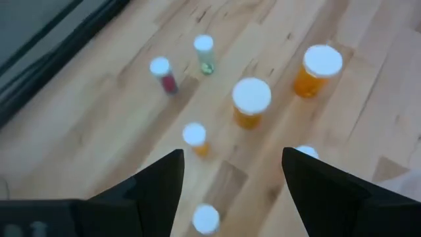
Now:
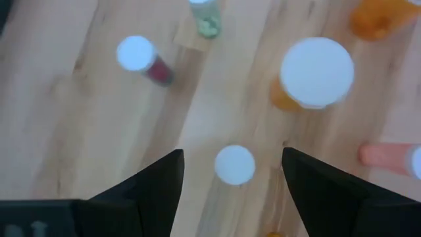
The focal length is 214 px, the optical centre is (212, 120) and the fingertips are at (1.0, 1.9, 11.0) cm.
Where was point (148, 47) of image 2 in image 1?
[168, 64]
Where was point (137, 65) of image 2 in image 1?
[158, 71]
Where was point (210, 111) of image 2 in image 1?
[193, 117]
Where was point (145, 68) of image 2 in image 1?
[162, 75]
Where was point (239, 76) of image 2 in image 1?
[217, 100]
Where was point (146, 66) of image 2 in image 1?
[163, 73]
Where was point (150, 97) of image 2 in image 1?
[158, 100]
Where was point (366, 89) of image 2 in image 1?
[294, 126]
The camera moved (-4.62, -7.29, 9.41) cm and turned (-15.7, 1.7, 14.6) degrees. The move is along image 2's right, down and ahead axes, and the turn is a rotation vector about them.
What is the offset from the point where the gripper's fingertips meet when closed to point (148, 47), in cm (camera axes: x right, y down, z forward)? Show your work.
In image 1: (168, 64)
Lens distortion: small
Corrected for the turn = (168, 64) rotated by (15.7, -1.7, -14.6) degrees = (134, 11)
Parallax in y = 11 - 47 = -36 px
Pixels from centre = 11 - 120 = -109 px
Depth = (focal length * move down - pixels from centre * move ahead) / parallax = (214 * (-7.29) - (-109) * 9.41) / (-36) = (-1560.06 - (-1025.69)) / (-36) = -534.37 / (-36) = 14.8 cm
Right of the camera = (x - centre x) * depth / focal length = (148 - 212) * 14.8 / 214 = -4.4 cm
Down from the camera = (y - centre y) * depth / focal length = (47 - 120) * 14.8 / 214 = -5.0 cm
From the fingertips = (right, down, depth) - fingertips = (-4.4, -5.0, 14.8) - (1.0, 1.9, 11.0) = (-5.4, -6.9, 3.8) cm
Would closing now pinch that exact spot? no
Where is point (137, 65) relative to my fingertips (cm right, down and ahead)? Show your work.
In image 1: (158, 71)
Lens distortion: small
Corrected for the turn = (158, 71) rotated by (15.7, -1.7, -14.6) degrees = (126, 22)
Parallax in y = 22 - 65 = -43 px
Pixels from centre = 22 - 120 = -98 px
Depth = (focal length * move down - pixels from centre * move ahead) / parallax = (214 * (-7.29) - (-98) * 9.41) / (-43) = (-1560.06 - (-922.18)) / (-43) = -637.88 / (-43) = 14.8 cm
Right of the camera = (x - centre x) * depth / focal length = (137 - 212) * 14.8 / 214 = -5.2 cm
Down from the camera = (y - centre y) * depth / focal length = (65 - 120) * 14.8 / 214 = -3.8 cm
From the fingertips = (right, down, depth) - fingertips = (-5.2, -3.8, 14.8) - (1.0, 1.9, 11.0) = (-6.2, -5.7, 3.8) cm
Would closing now pinch that exact spot? no
